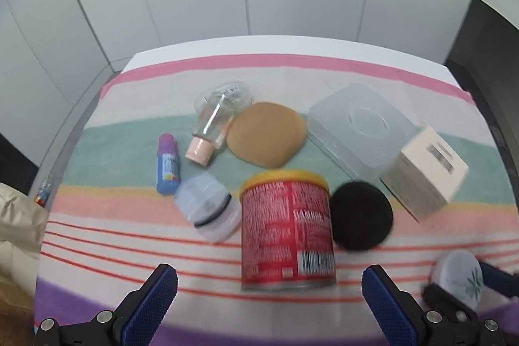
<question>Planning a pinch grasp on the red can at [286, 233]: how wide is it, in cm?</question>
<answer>approx. 4.8 centimeters</answer>
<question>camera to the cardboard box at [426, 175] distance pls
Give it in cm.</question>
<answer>approx. 13.3 centimeters</answer>
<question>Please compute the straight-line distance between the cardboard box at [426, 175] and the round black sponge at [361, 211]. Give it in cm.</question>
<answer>approx. 5.5 centimeters</answer>
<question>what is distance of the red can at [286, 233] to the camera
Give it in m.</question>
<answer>approx. 0.111 meters</answer>
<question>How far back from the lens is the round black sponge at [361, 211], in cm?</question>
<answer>approx. 16.1 centimeters</answer>
